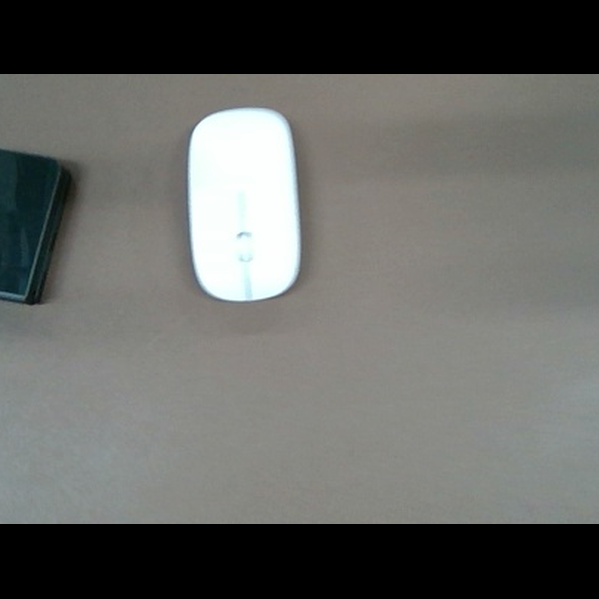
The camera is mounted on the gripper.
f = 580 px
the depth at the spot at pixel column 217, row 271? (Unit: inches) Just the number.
12.0
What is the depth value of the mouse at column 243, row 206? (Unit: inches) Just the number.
12.0
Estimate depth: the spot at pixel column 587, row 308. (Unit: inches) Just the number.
12.7
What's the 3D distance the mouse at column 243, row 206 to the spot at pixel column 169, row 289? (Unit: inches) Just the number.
2.5
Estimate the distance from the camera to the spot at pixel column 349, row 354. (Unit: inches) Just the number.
12.5
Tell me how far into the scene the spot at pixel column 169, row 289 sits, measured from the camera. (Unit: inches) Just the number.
12.8
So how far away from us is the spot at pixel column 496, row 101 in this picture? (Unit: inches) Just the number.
13.3
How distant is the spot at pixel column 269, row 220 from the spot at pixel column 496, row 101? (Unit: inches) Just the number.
6.3
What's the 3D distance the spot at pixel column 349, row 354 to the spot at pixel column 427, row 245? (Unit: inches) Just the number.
3.0
